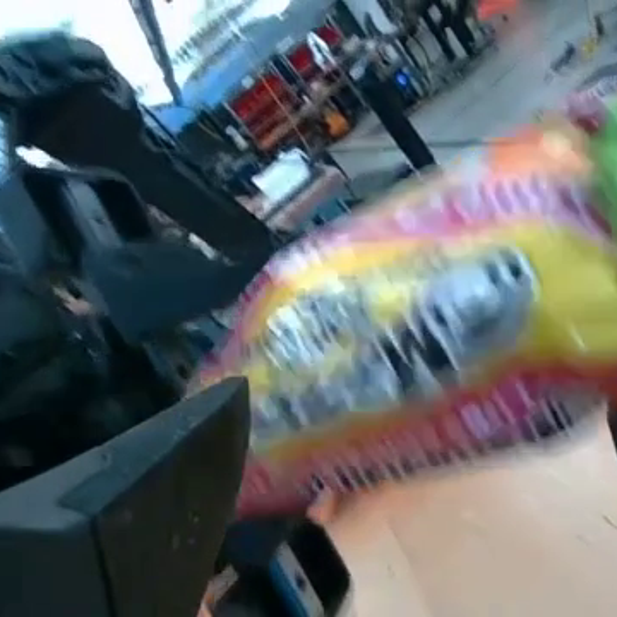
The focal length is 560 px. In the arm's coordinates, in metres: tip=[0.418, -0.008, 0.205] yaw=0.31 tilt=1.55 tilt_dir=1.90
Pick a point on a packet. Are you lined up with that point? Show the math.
Packet: pixel (465, 335)
Spot straight below the gripper: (430, 403)
Error right in the picture ≈ 0.015 m
Error up in the picture ≈ -0.008 m (as if seen from straight overhead; perspective puts the point's pixel above the landing spot)
Picture right, in the arm's axes = (cos(yaw), sin(yaw)) = (cos(0.31), sin(0.31)) = (0.952, 0.305)
Picture up, in the arm's axes = (-sin(yaw), cos(yaw)) = (-0.305, 0.952)
Move = error right · picture right + error up · picture up = 0.015 · (0.952, 0.305) + (-0.008) · (-0.305, 0.952) = (0.017, -0.003) m
Goal = tip + move = (0.418, -0.008) + (0.017, -0.003) = (0.435, -0.011) m
Length of the move = √(0.017² + (-0.003)²) = 0.017 m
Lined up (within 0.02 m)? 0.017 < 0.02, so yes
